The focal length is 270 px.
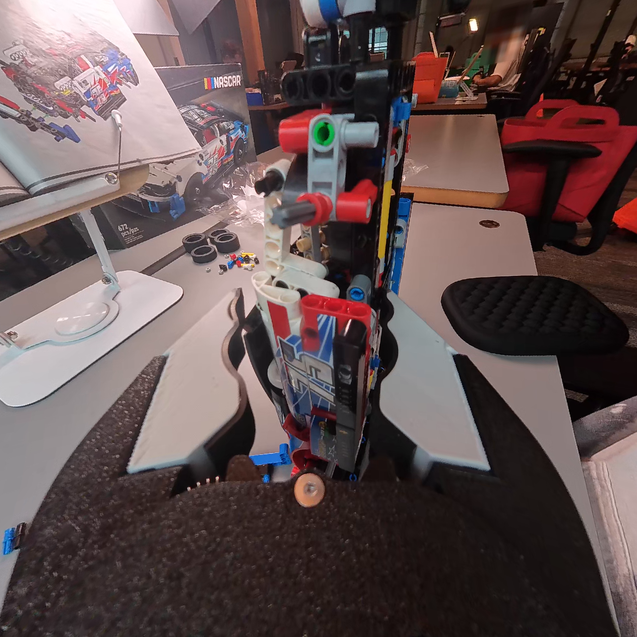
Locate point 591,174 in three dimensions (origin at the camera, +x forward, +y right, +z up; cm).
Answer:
(82.1, 83.8, 44.4)

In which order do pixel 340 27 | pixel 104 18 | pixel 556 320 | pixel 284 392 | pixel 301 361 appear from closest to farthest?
pixel 340 27 < pixel 301 361 < pixel 284 392 < pixel 556 320 < pixel 104 18

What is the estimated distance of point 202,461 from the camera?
0.06m

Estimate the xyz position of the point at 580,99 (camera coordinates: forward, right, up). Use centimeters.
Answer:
(365.1, 358.3, 299.4)

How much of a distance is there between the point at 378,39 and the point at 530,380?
313mm

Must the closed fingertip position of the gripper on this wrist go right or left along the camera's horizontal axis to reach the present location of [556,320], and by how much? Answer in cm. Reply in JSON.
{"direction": "right", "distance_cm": 26.8}

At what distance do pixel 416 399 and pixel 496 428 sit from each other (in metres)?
0.02

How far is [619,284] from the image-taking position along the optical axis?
148.1cm

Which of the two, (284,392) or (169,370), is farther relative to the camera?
(284,392)

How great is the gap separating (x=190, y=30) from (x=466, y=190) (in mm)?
632

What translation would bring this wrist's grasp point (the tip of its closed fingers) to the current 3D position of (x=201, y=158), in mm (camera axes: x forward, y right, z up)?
(426, -253, 333)

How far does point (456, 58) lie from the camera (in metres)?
3.79

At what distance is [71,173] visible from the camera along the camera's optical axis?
27.1 centimetres

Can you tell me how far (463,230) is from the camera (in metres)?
0.51

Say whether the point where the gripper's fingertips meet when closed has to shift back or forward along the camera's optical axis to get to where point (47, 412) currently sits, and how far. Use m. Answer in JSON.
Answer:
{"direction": "forward", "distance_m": 0.121}

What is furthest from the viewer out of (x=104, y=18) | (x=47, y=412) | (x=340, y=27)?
(x=104, y=18)

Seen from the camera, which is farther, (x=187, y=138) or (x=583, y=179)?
(x=583, y=179)

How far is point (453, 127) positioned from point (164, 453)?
1.50 meters

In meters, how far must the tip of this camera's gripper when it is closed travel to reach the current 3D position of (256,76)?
4.43

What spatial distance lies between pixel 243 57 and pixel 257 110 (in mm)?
1070

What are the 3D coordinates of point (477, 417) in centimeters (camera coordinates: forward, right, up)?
(7.1, 4.2, -2.6)

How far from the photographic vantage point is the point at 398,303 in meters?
0.12

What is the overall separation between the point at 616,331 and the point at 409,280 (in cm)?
22.9

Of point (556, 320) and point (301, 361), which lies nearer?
point (301, 361)

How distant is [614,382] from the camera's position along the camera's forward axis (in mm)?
327

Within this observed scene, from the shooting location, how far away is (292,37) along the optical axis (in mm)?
4131

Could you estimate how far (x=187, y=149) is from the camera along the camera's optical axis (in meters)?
0.41
